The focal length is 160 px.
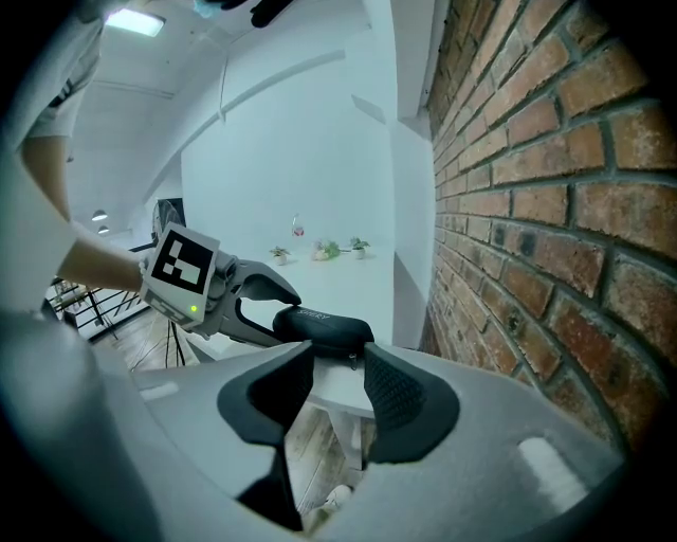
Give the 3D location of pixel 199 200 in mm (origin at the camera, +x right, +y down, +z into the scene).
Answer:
(-1582, -716, 1396)

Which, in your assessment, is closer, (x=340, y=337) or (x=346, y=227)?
(x=340, y=337)

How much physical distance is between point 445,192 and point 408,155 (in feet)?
0.919

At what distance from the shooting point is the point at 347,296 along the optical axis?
1.208 feet

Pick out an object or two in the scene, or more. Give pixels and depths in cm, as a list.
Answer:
- case [323,327]: 18.4 cm

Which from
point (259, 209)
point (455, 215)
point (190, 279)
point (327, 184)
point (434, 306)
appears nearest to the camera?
point (190, 279)

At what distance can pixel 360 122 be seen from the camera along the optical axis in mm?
666

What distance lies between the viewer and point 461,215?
0.370 m

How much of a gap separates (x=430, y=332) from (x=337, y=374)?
66.7 centimetres

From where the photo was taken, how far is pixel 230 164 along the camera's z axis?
1070 mm

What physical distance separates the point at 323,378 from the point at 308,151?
105.0cm

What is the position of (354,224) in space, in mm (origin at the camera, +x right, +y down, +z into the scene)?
(87, -211, 849)

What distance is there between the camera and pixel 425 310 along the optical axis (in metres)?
0.787

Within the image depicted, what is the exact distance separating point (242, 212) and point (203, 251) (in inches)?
49.99

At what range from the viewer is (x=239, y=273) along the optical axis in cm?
18.5

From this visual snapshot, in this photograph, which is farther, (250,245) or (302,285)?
(250,245)

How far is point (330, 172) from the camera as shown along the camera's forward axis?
0.817m

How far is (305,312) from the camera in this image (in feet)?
0.665
